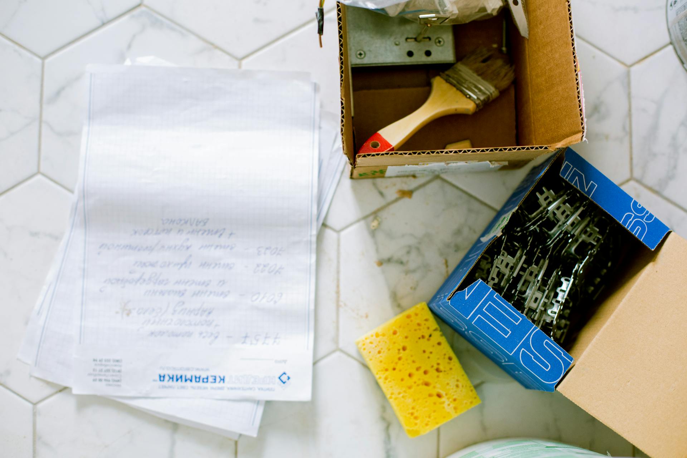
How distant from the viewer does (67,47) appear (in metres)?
0.60

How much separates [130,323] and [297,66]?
381 millimetres

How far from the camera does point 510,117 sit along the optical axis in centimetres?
57

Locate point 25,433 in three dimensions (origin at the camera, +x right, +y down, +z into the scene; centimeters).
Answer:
(-39, 25, 58)

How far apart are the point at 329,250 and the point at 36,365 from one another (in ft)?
1.26

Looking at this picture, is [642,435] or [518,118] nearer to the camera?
[642,435]

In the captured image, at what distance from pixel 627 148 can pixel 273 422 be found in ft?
1.85

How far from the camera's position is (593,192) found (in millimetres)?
473

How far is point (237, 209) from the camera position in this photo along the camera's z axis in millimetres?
582

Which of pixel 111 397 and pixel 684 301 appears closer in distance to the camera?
pixel 684 301

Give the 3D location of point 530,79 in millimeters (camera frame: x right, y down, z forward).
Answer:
(208, -167, 528)

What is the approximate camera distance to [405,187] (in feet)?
1.98

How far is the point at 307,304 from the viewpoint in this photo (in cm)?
58

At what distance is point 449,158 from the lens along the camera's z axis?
45 centimetres

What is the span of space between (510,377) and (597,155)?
0.99 feet

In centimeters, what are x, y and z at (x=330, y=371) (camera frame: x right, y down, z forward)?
(-2, 18, 59)

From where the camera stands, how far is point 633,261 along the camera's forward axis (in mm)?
500

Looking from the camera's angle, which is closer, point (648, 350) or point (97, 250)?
point (648, 350)

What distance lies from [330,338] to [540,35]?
0.42 metres

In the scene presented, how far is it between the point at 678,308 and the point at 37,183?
2.39 ft

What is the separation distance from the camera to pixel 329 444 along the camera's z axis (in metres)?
0.58
